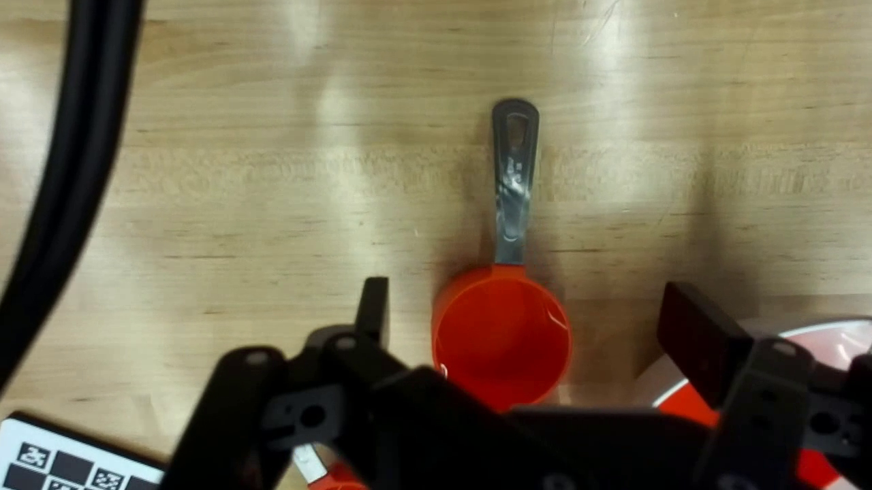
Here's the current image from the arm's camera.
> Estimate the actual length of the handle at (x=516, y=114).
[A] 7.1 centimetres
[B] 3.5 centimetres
[A]
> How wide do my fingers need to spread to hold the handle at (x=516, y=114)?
1.6 centimetres.
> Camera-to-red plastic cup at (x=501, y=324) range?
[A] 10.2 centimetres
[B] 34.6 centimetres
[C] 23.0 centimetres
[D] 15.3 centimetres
[C]
